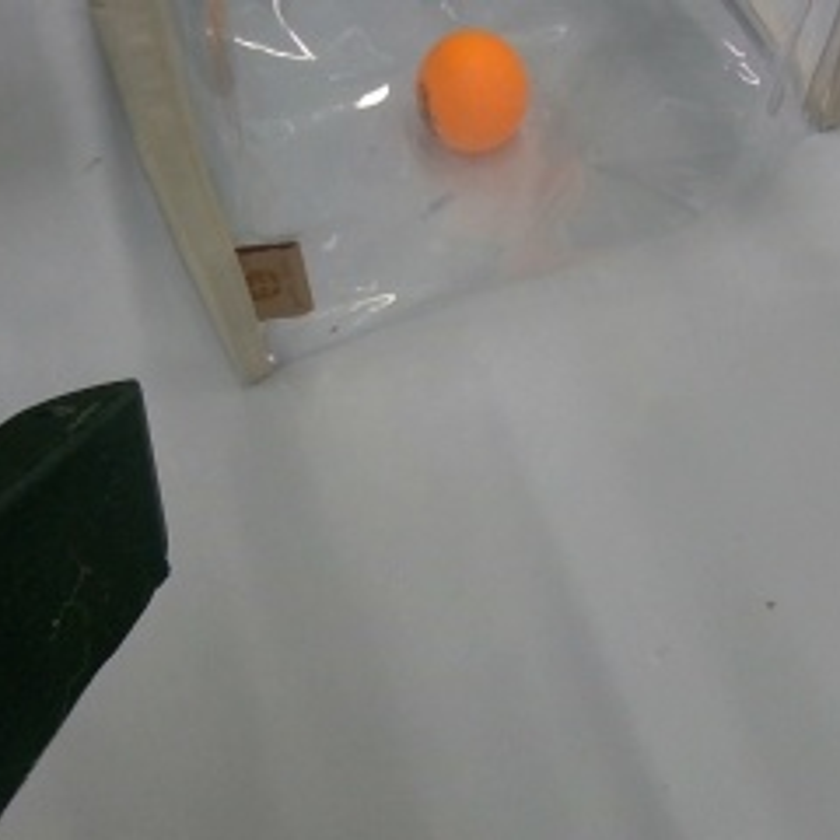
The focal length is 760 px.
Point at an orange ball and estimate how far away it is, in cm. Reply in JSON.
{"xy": [474, 78], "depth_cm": 26.2}
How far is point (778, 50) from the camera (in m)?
0.30
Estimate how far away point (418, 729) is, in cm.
21.4
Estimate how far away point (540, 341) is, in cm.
25.9
